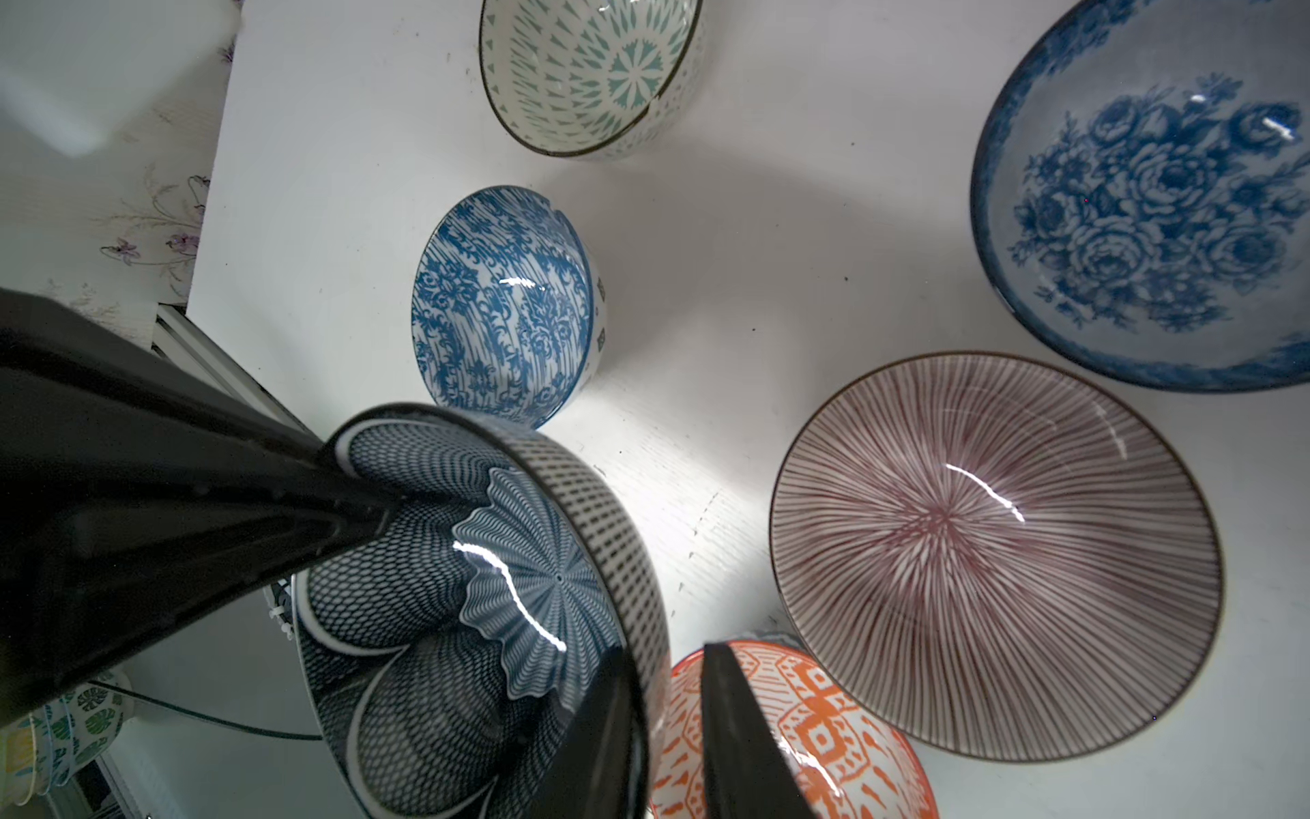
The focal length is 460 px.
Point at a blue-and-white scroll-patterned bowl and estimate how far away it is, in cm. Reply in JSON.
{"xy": [504, 305], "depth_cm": 28.0}
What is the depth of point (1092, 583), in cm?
14.6
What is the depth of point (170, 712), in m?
0.511
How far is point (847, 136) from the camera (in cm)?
21.3
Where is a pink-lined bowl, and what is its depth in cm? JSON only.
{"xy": [991, 554], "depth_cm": 17.1}
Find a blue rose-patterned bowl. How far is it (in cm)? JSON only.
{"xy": [1150, 198], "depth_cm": 16.5}
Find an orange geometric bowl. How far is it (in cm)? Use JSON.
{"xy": [816, 729], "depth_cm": 21.8}
